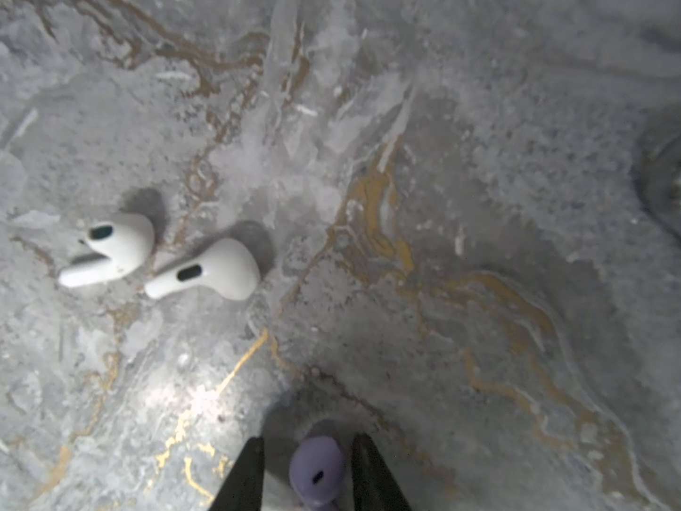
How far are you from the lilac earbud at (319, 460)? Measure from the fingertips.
6 mm
